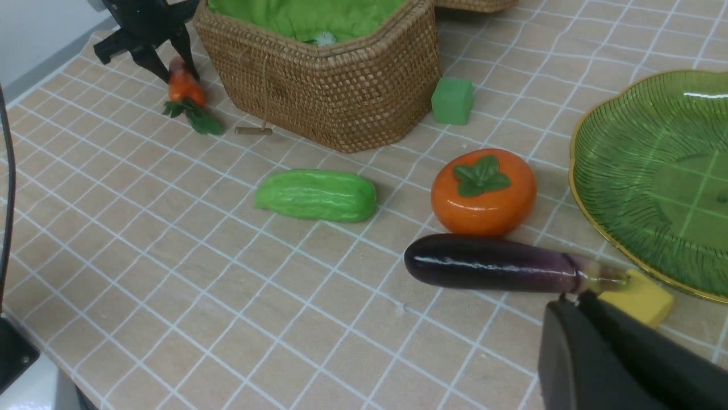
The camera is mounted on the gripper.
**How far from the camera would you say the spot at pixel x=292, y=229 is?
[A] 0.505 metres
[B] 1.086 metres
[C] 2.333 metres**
[A]

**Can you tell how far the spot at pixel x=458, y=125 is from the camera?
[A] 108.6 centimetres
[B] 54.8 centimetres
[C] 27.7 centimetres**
[B]

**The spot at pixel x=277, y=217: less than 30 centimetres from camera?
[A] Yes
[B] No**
[B]

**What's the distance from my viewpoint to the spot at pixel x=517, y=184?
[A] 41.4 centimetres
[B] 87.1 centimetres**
[A]

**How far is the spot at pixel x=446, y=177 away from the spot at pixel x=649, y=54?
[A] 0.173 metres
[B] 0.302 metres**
[B]

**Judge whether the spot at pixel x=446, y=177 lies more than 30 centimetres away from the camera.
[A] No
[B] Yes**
[B]

